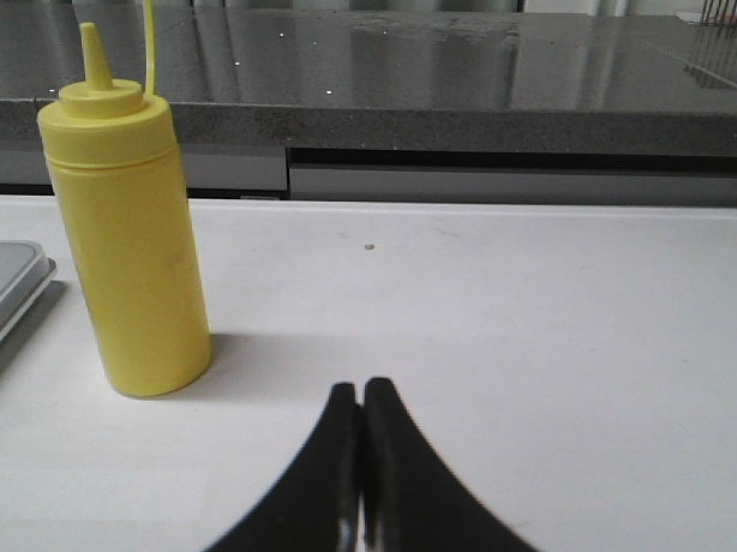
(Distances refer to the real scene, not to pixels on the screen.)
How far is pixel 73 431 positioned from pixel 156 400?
44 mm

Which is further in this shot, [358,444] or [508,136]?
[508,136]

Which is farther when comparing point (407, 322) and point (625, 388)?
point (407, 322)

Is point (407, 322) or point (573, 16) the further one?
point (573, 16)

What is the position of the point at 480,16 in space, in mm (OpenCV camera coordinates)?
(189, -438, 997)

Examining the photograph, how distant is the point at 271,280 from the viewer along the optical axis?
457mm

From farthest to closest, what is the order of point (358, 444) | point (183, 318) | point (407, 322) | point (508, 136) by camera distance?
point (508, 136) → point (407, 322) → point (183, 318) → point (358, 444)

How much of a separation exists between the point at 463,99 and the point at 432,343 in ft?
0.896

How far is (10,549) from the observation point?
10.34 inches

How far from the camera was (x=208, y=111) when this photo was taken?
530 millimetres

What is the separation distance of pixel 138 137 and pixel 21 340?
7.75 inches

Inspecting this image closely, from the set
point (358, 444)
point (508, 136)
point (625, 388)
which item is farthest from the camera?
point (508, 136)

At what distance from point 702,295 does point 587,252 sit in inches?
3.56

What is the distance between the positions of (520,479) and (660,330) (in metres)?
0.176

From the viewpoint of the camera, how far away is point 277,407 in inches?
13.38

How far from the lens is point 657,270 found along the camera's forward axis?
0.476 meters

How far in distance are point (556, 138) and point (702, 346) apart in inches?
8.92

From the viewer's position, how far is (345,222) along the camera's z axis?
54.2cm

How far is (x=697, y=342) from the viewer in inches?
15.65

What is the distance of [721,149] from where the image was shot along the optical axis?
0.538 meters

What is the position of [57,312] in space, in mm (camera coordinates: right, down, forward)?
(-218, 26, 415)

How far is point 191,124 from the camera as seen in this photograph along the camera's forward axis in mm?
537

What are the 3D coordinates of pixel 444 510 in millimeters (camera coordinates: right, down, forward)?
(9, 28, 72)
